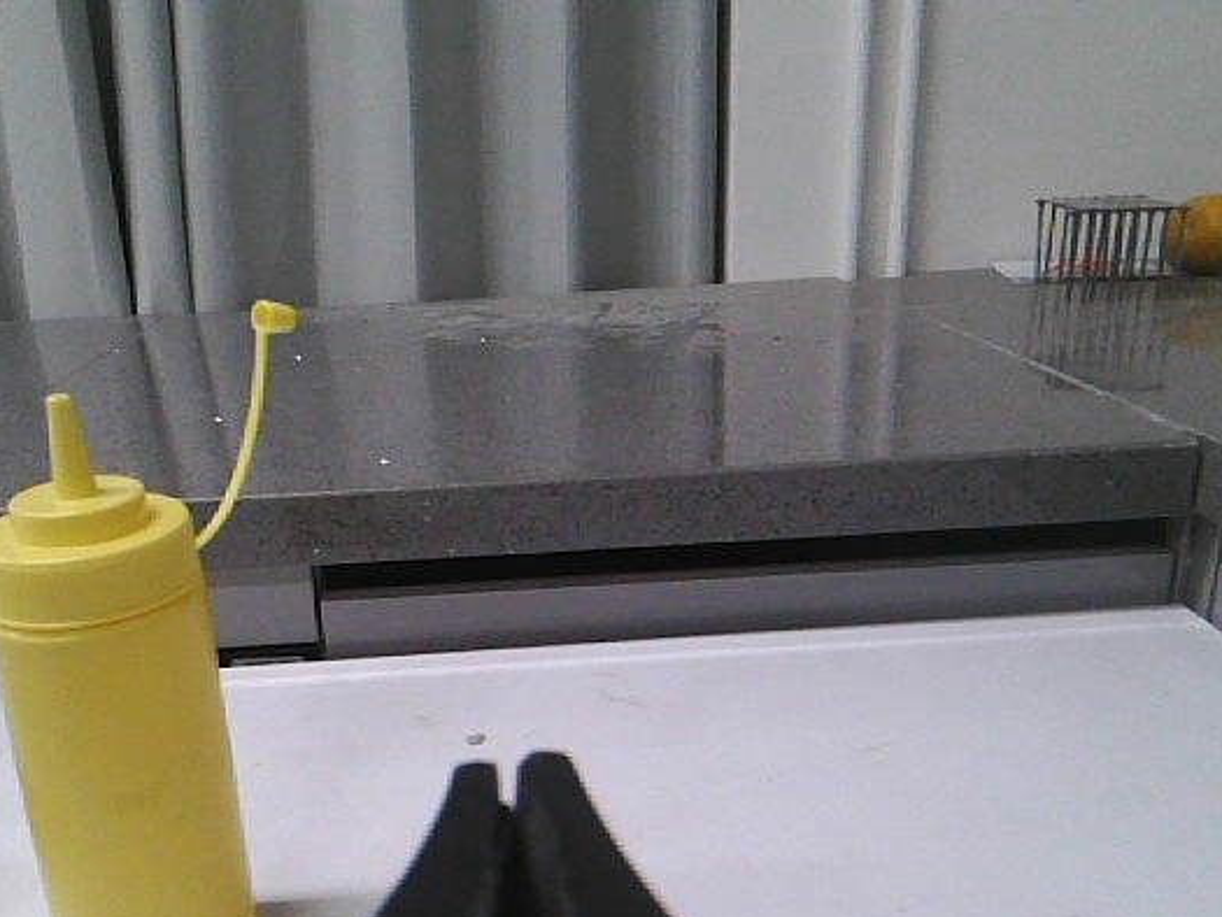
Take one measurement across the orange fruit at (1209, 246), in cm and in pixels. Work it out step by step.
Real size ≈ 6.6 cm
Edges: (1209, 196), (1209, 273)
Apparent size = 273 - 196 = 77 px
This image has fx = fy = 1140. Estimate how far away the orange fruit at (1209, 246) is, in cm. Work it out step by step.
Depth = focal length · real size / apparent size = 1140 · 6.6 / 77 = 97.7 cm
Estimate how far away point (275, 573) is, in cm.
60.5
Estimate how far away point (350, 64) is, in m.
1.129
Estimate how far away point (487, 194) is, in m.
1.200
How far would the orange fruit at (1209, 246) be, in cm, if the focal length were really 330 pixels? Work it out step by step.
Depth = focal length · real size / apparent size = 330 · 6.6 / 77 = 28.3 cm
